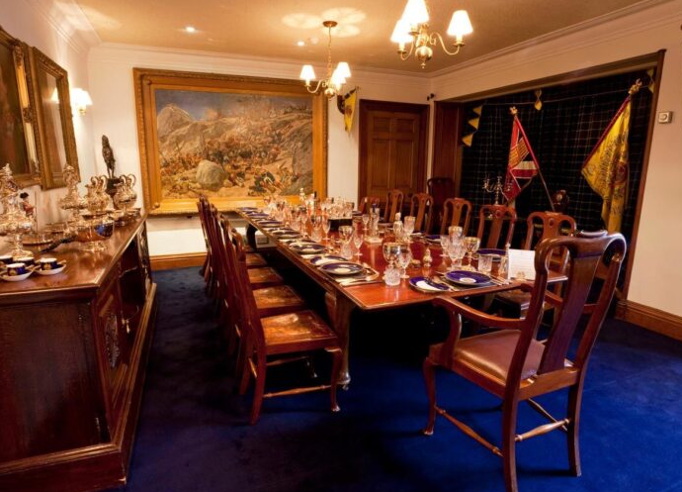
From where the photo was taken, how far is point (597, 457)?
5.88 feet

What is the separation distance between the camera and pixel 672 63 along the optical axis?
10.1 ft

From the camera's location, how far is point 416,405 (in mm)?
2211

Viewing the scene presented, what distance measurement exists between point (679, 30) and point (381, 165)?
365 centimetres

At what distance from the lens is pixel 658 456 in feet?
5.88

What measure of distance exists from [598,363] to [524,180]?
118 inches

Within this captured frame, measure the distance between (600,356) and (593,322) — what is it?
1587mm

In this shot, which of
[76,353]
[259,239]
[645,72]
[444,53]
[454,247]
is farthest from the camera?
[259,239]

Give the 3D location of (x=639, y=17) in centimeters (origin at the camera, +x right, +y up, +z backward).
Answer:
(247, 189, -326)

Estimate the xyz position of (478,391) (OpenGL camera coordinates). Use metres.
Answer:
(0.81, -0.85, -2.33)

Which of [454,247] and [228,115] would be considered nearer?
[454,247]

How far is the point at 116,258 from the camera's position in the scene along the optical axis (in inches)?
77.5

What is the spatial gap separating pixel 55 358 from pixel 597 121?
17.7ft

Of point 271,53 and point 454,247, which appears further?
point 271,53

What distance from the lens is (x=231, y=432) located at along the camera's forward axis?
6.68ft

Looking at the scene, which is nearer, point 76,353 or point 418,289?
point 76,353

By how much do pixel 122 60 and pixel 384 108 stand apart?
329cm

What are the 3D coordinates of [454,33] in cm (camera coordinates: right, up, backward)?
(64, 119, -226)

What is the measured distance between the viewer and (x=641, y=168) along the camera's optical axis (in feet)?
11.1

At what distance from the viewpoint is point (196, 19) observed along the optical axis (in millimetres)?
3822

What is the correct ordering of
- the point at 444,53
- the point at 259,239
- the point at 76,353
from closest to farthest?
the point at 76,353, the point at 444,53, the point at 259,239

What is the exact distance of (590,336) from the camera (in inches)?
62.1

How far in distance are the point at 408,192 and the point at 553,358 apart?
4.82 m
